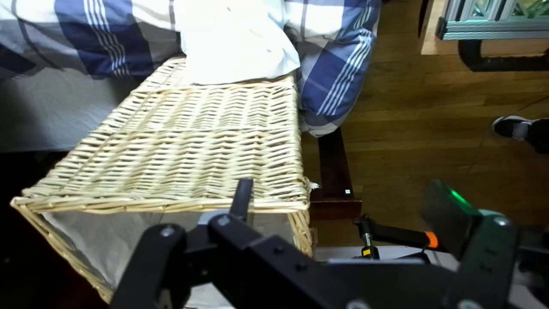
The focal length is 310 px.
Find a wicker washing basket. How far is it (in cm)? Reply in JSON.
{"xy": [187, 138], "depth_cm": 47.6}
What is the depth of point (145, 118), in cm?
53.2
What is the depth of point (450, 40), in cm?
64.4
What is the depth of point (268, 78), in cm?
61.2
